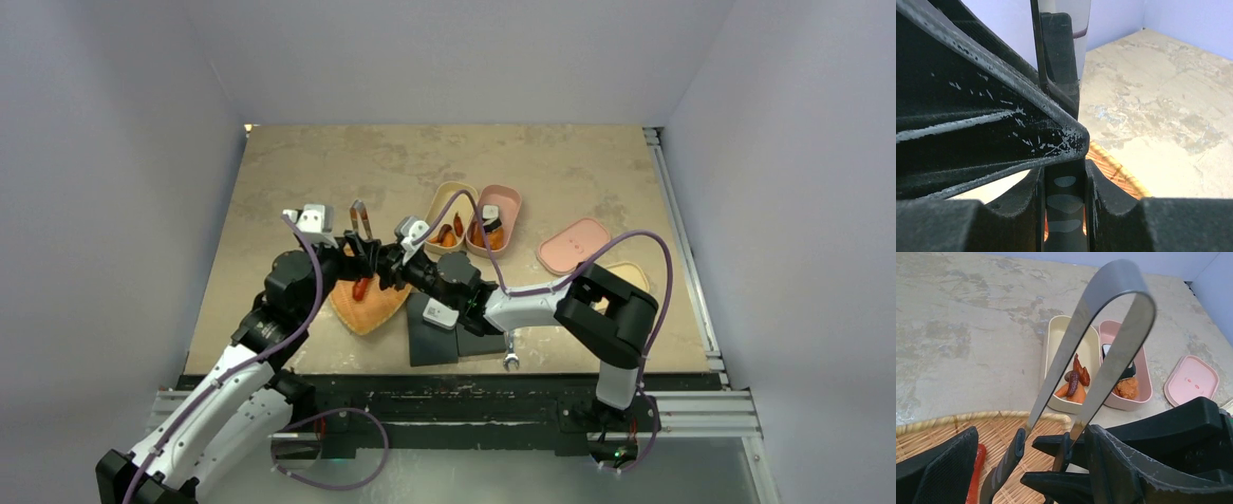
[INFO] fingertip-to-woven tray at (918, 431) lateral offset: Left by 14.9 centimetres.
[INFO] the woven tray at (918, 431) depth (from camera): 29.2 centimetres.
